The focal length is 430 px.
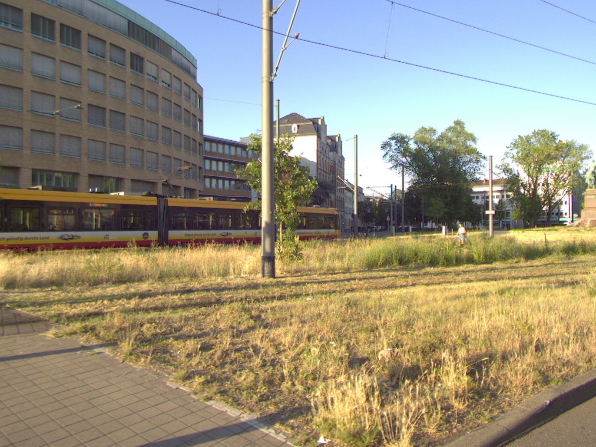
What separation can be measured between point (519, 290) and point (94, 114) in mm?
45483

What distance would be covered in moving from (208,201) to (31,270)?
20.9 metres

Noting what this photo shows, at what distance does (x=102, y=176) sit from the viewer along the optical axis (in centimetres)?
4500

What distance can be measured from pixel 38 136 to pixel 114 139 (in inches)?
328

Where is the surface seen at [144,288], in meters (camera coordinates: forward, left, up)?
(8.70, 3.21, -1.30)

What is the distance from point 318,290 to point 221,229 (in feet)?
79.0

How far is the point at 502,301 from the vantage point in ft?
23.6

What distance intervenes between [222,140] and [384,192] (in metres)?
30.9

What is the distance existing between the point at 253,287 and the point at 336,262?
211 inches

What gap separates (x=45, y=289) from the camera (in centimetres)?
826

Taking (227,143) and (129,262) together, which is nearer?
(129,262)

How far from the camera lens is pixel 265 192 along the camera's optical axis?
38.0ft

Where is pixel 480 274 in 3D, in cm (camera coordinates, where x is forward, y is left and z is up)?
(1182, -486, -130)

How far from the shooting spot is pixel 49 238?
70.4ft

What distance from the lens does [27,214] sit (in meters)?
22.6

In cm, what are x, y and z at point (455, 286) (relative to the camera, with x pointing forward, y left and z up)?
(875, -310, -121)

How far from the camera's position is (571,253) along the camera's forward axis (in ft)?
60.9

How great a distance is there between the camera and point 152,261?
452 inches

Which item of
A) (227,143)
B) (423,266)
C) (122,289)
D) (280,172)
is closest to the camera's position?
(122,289)

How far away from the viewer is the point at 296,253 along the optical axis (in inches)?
625

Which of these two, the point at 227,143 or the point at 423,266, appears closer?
the point at 423,266

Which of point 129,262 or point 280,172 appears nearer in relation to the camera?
point 129,262

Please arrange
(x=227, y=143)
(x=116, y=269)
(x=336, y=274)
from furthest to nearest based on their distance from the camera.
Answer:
(x=227, y=143), (x=336, y=274), (x=116, y=269)
